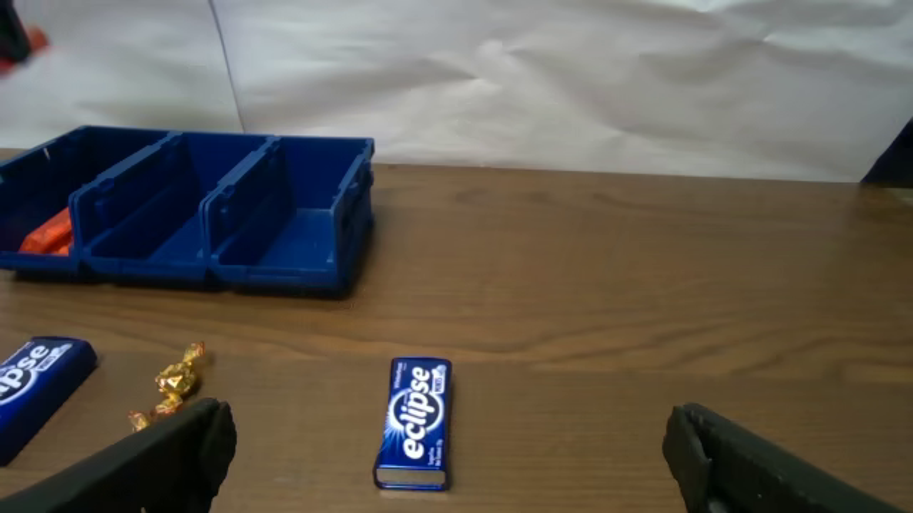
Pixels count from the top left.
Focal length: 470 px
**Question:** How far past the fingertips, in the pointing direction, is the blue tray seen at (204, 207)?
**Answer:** Something like 10 in.

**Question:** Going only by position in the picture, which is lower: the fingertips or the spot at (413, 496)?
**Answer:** In the picture, the spot at (413, 496) appears lower than the fingertips.

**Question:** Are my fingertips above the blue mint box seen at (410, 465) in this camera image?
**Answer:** Yes.

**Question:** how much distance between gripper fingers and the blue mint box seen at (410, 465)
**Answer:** Distance is 6 in.

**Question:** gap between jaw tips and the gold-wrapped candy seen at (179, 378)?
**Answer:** 10 in from the fingertips.

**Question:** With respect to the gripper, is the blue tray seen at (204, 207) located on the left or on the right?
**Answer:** For the blue tray seen at (204, 207), it's left.

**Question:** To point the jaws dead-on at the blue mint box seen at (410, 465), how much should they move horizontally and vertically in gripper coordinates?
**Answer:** In the gripper's own frame, pointing the fingers straight at the blue mint box seen at (410, 465) calls for a shift of 1 in to the left and 5 in down.

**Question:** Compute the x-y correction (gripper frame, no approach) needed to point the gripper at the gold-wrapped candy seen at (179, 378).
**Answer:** Go 7 in to the left and 5 in down.

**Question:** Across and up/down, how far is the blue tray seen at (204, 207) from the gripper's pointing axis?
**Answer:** In gripper coordinates, pointing the fingers straight at the blue tray seen at (204, 207) calls for a shift of 7 in to the left and 2 in down.

